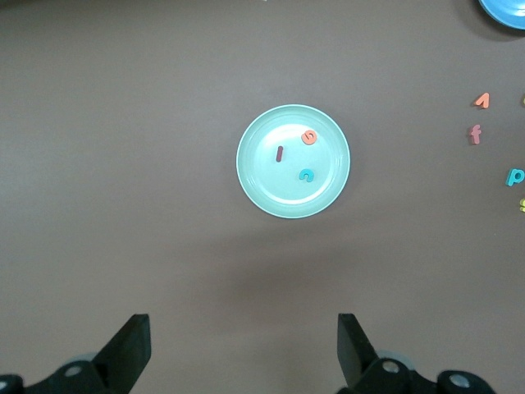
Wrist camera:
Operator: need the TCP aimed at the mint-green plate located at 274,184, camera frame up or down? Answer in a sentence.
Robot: Head up to aim at the mint-green plate located at 274,184.
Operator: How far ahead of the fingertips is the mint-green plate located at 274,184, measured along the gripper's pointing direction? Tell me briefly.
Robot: 16.5 inches from the fingertips.
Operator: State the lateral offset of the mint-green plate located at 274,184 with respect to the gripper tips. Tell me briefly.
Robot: For the mint-green plate located at 274,184: 1.0 inches right.
